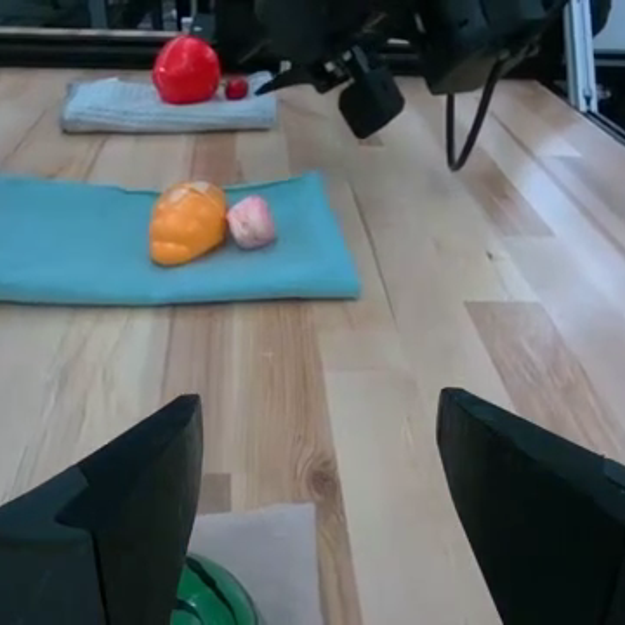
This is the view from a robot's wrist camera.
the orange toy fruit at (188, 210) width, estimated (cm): 4.3
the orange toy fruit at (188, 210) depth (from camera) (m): 0.324
